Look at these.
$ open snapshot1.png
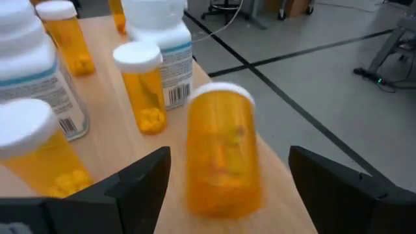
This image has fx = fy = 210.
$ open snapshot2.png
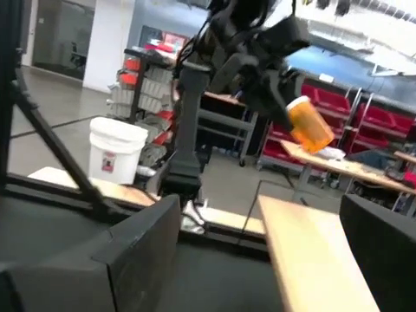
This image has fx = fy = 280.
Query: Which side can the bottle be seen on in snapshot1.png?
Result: left
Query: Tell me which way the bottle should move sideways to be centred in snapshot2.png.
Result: left
